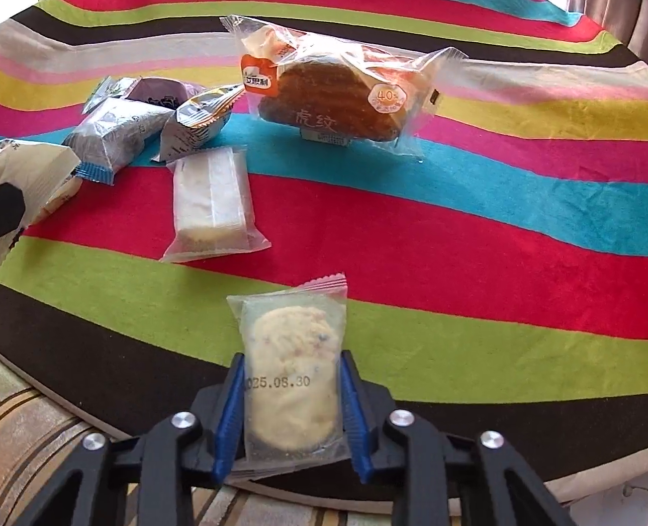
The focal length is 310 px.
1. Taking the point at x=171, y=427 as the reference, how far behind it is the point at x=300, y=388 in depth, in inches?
Depth difference is 1.5 in.
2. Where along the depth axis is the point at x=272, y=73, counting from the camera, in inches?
Close to 5.5 in.
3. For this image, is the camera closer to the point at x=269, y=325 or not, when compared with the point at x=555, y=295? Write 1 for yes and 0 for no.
1
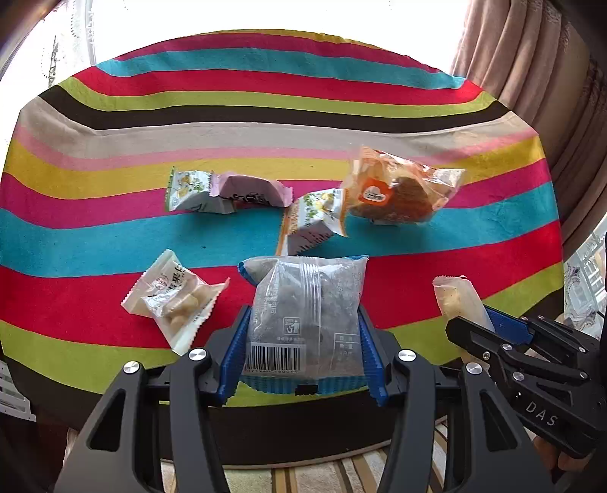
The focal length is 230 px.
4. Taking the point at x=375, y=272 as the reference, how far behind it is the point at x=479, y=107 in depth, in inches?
Depth difference is 4.9 in.
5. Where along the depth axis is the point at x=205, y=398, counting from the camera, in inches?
Close to 2.4 in.
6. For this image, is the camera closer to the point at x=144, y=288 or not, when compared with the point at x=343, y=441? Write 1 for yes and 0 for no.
0
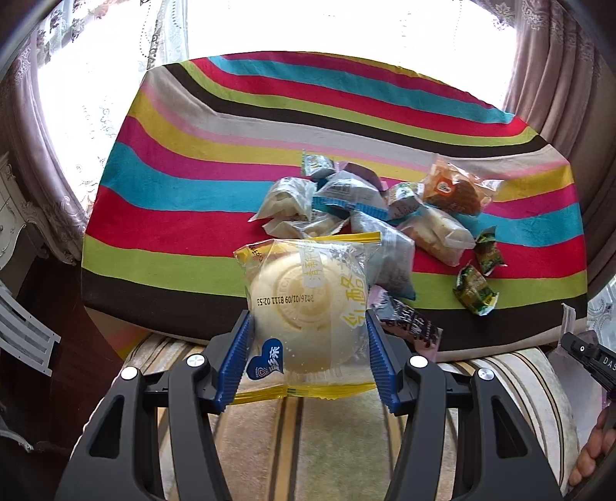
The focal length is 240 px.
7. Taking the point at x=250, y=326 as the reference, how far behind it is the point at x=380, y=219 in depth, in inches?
Depth difference is 5.3 in.
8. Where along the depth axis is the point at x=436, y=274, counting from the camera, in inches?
Close to 9.3 in.
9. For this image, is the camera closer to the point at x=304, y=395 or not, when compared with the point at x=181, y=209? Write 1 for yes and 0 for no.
1
